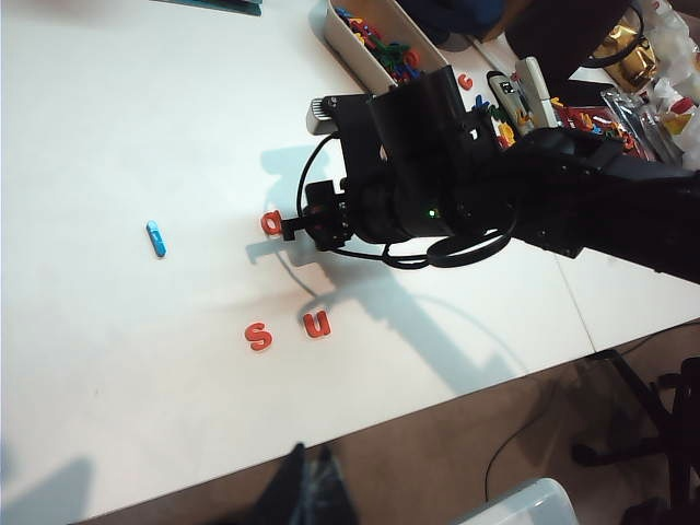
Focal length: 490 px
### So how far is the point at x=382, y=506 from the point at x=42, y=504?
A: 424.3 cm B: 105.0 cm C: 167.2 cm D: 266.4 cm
B

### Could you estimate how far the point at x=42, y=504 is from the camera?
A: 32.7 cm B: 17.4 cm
A

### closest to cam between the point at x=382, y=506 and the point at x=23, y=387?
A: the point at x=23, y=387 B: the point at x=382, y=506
A

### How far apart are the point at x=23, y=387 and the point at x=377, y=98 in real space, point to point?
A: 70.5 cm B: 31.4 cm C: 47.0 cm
B

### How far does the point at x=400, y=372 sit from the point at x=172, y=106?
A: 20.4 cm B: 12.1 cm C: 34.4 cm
C

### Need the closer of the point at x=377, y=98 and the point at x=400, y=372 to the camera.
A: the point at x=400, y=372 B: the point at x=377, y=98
B

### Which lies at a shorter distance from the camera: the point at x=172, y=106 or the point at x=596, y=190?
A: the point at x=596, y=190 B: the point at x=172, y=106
A

